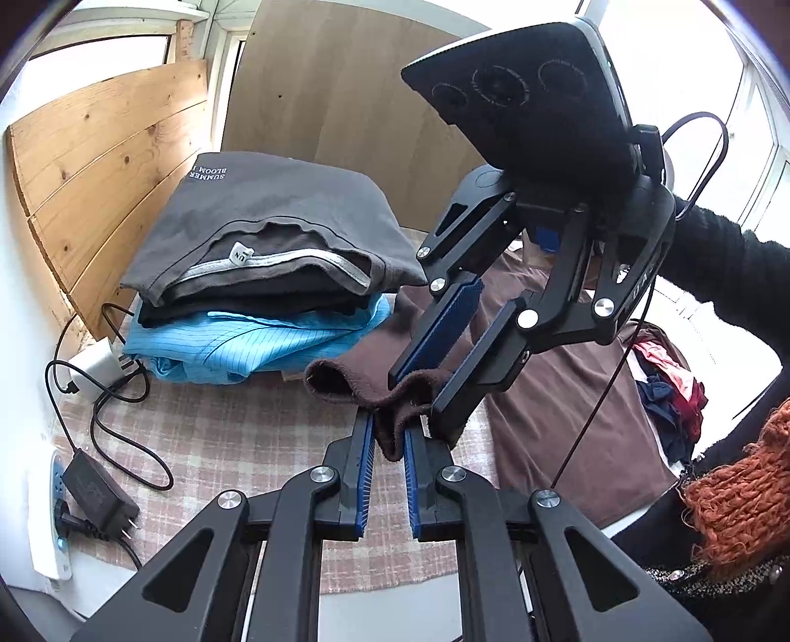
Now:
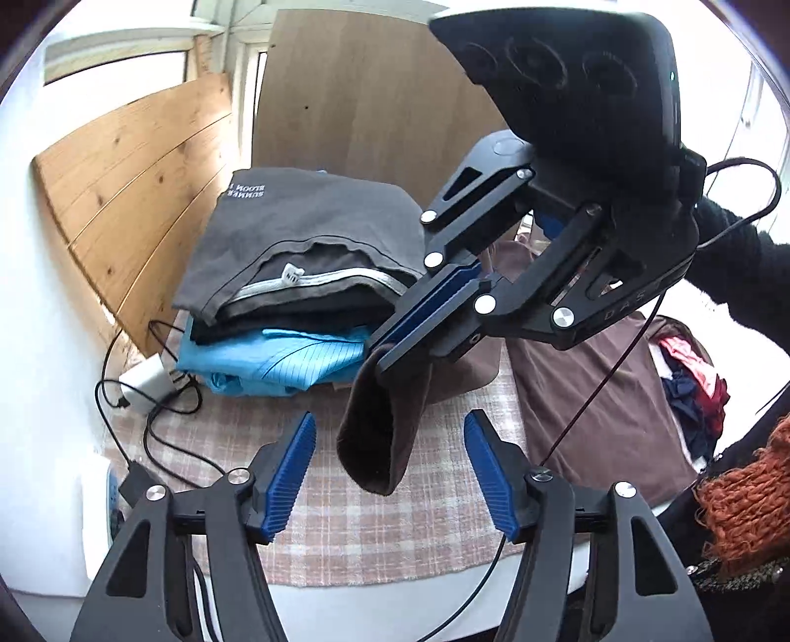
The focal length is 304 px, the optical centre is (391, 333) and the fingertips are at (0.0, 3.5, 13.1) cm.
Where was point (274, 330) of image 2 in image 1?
[220, 313]
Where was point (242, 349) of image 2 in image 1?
[187, 332]
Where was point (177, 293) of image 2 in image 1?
[126, 272]
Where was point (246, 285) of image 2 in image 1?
[195, 265]
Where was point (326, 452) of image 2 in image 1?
[274, 449]
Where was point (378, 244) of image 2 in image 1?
[334, 225]
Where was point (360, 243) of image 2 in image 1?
[315, 224]
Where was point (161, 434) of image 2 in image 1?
[107, 422]
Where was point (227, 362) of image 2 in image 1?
[171, 346]
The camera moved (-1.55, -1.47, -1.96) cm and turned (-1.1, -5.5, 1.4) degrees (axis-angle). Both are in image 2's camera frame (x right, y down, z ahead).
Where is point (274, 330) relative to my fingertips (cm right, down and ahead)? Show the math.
Same point in image 1: (220, 313)
Lens distortion: too large to triangulate
Depth by eye ≈ 23.9 cm
Right of the camera ≈ -9.7 cm
Down from the camera ≈ -0.3 cm
From the fingertips = (right, down, depth) − fingertips = (-9.7, -0.3, 23.9) − (0.0, 3.5, 13.1) = (-9.7, -3.8, 10.8) cm
Would closing now pinch that exact spot? no
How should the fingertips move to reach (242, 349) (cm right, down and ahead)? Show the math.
Same point in image 1: (187, 332)
Lens distortion: too large to triangulate
Depth by eye ≈ 23.1 cm
Right of the camera ≈ -12.4 cm
Down from the camera ≈ 1.3 cm
From the fingertips = (right, down, depth) − fingertips = (-12.4, 1.3, 23.1) − (0.0, 3.5, 13.1) = (-12.4, -2.2, 10.0) cm
Would closing now pinch that exact spot? no
